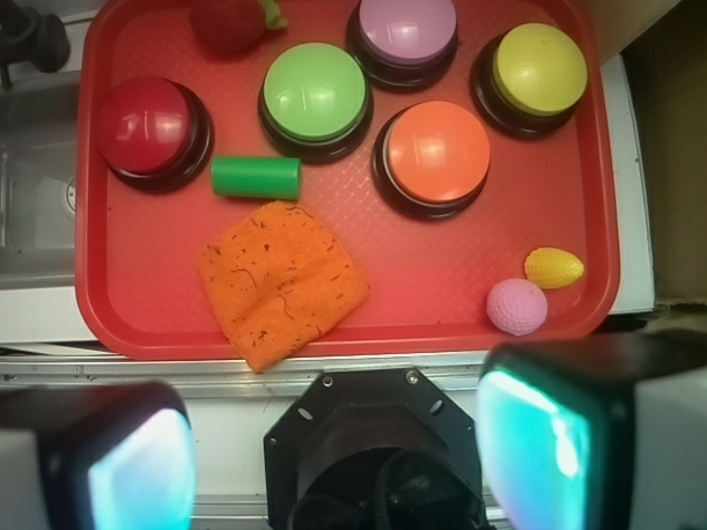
Report the point-to-point distance between the red tray located at [450, 274] and the small dark green cylinder located at [257, 177]. Roughly is fine.
roughly 0.16 metres
I'd like the distance from the camera to the small dark green cylinder located at [257, 177]. Roughly is fine.
roughly 0.26 metres
Checking: how far is the spot at [241, 366] from my camera right now? Roughly is fine.
roughly 0.28 metres
I want to know how far the pale green button located at [316, 95] is from the camera. Roughly is fine.
roughly 0.26 metres
Identify the one closer to the camera: the spot at [207, 258] or the spot at [627, 269].
the spot at [207, 258]
Using depth, how far is the spot at [677, 29] from the pale green button located at [316, 95]? Roughly is fine.
roughly 0.29 metres
